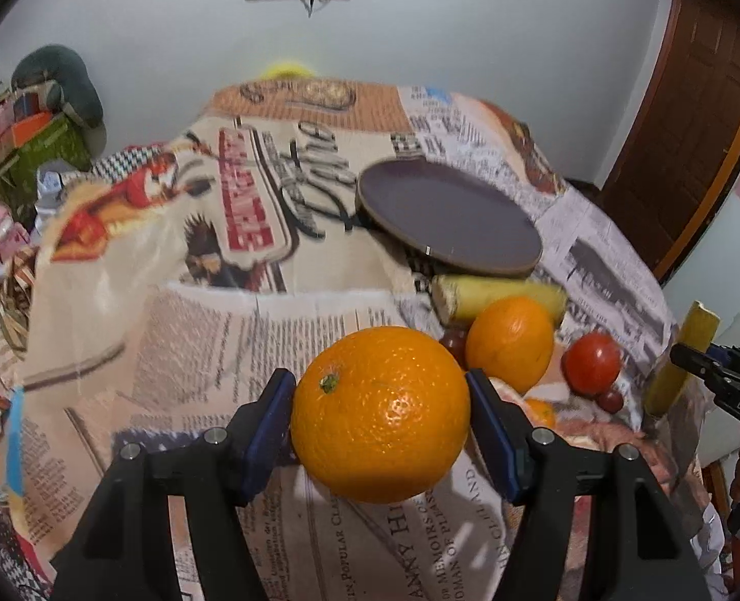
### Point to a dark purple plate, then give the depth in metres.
[446, 218], 0.30 m

